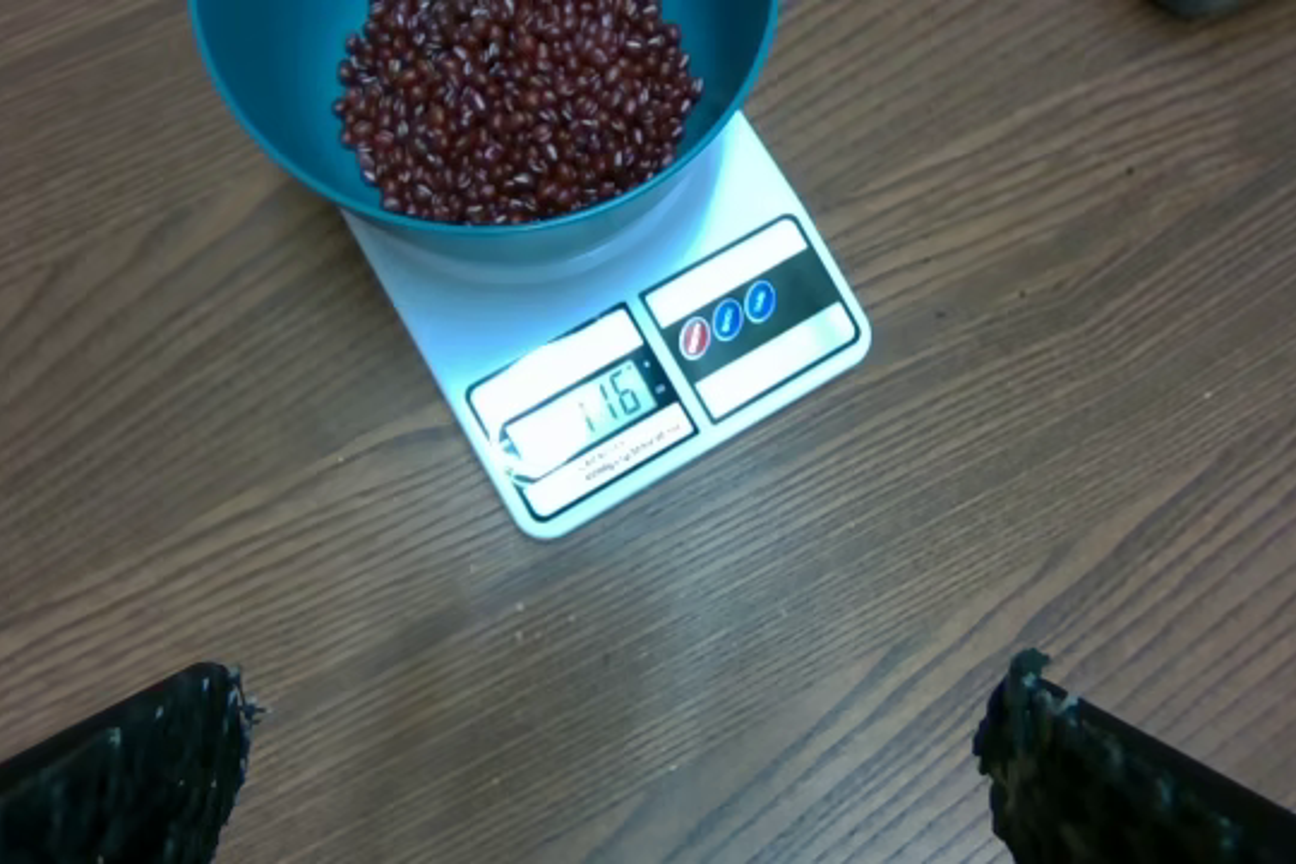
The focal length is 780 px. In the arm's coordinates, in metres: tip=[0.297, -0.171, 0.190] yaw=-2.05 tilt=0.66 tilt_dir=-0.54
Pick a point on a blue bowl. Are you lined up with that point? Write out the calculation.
Blue bowl: pixel (270, 39)
Where the gripper would land if it went straight down: (601, 630)
Gap right in the image ~ -0.109 m
Gap up in the image ~ 0.186 m
Image right, in the arm's axes = (cos(yaw), sin(yaw)) = (cos(-2.05), sin(-2.05)) = (-0.461, -0.887)
Image up, in the arm's axes = (-sin(yaw), cos(yaw)) = (0.887, -0.461)
Move = gap right * image right + gap up * image up = -0.109 * (-0.461, -0.887) + 0.186 * (0.887, -0.461) = (0.215, 0.011) m
Goal = tip + move = (0.297, -0.171) + (0.215, 0.011) = (0.512, -0.160) m
Length of the move = sqrt(0.215**2 + 0.011**2) = 0.215 m
Lined up (within 0.02 m)? 0.215 >= 0.02, so no
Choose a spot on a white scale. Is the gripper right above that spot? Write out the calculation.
White scale: pixel (615, 356)
Where the gripper would land if it went straight down: (601, 630)
Gap right in the image ~ 0.004 m
Gap up in the image ~ 0.099 m
Image right, in the arm's axes = (cos(yaw), sin(yaw)) = (cos(-2.05), sin(-2.05)) = (-0.461, -0.887)
Image up, in the arm's axes = (-sin(yaw), cos(yaw)) = (0.887, -0.461)
Move = gap right * image right + gap up * image up = 0.004 * (-0.461, -0.887) + 0.099 * (0.887, -0.461) = (0.086, -0.049) m
Goal = tip + move = (0.297, -0.171) + (0.086, -0.049) = (0.383, -0.220) m
Length of the move = sqrt(0.086**2 + (-0.049)**2) = 0.099 m
Lined up (within 0.02 m)? 0.099 >= 0.02, so no
